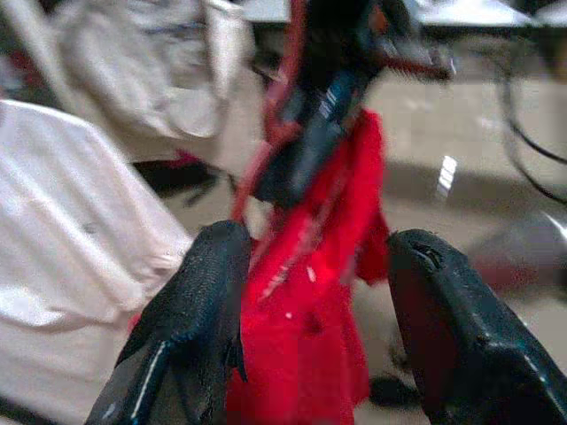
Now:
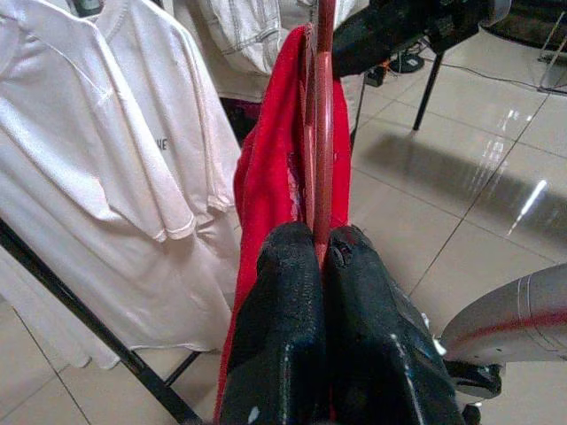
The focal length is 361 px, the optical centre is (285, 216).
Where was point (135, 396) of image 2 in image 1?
out of view
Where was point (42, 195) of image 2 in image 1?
out of view
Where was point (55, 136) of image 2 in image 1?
out of view
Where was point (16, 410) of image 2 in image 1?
out of view
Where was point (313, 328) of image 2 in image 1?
on the gripper
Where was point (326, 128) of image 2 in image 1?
moved
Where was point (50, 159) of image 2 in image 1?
out of view
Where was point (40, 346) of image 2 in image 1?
out of view
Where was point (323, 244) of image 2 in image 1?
on the gripper
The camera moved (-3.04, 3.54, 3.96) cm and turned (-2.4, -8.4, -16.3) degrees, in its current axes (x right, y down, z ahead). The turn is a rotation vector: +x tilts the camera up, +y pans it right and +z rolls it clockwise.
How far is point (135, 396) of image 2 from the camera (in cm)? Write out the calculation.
In image 1: out of view, so can't triangulate
Depth by eye ≈ 82.2 cm
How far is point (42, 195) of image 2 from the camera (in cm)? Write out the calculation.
In image 1: out of view, so can't triangulate
Depth by eye ≈ 47.2 cm
